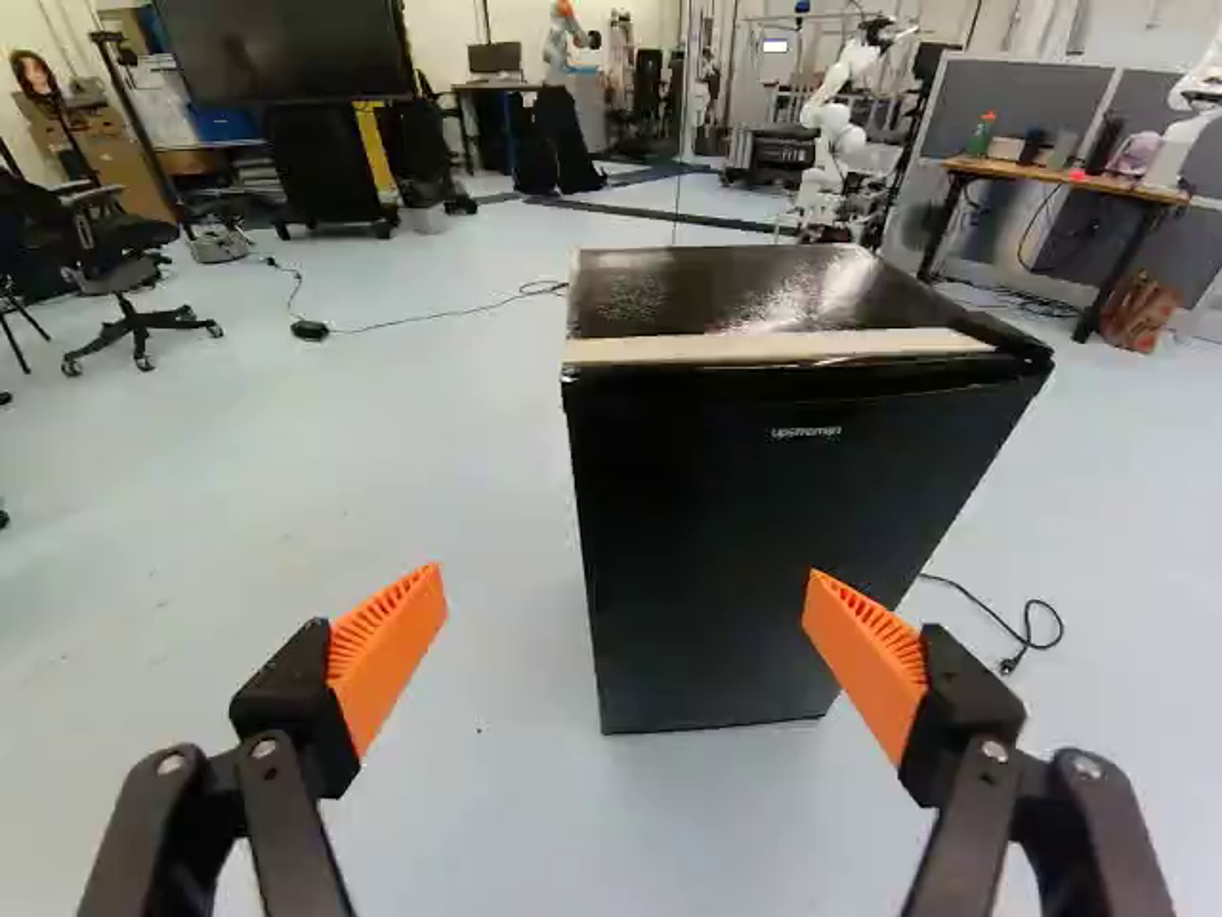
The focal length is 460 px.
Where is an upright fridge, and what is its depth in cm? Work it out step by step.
Pixel: (774, 526)
Edge pixels: (575, 492), (979, 480)
Size in the image = sqrt((979 - 575)^2 + (492 - 480)^2) = 404 px
Actual size: about 46.0 cm
Distance = focal length * actual size / size in the image = 460 * 46.0 / 404 = 52.4 cm
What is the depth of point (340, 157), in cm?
355.1
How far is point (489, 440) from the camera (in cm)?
169.7
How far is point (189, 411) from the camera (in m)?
1.838
